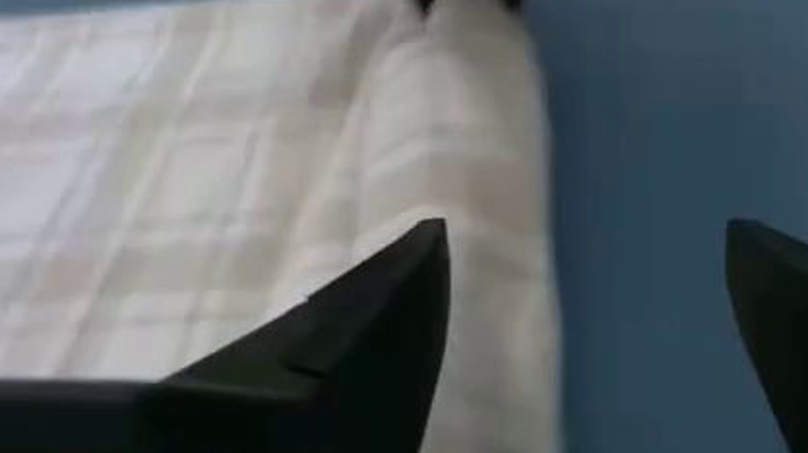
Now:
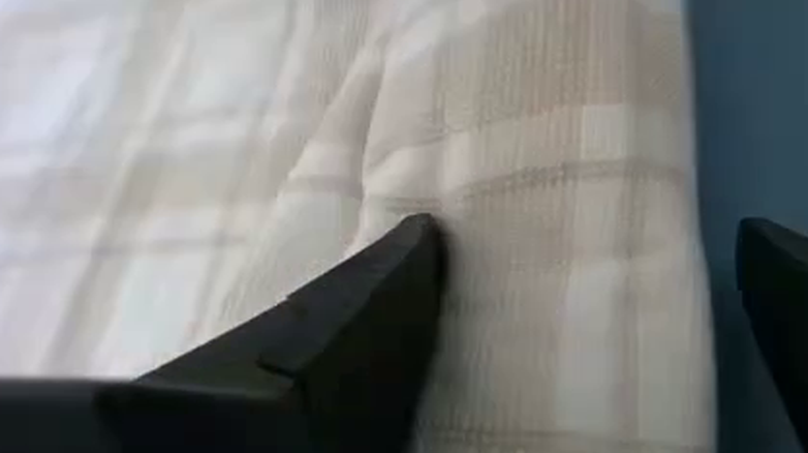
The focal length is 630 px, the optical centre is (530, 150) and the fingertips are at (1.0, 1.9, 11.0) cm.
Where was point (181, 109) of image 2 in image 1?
[156, 215]
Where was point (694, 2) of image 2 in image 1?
[554, 174]
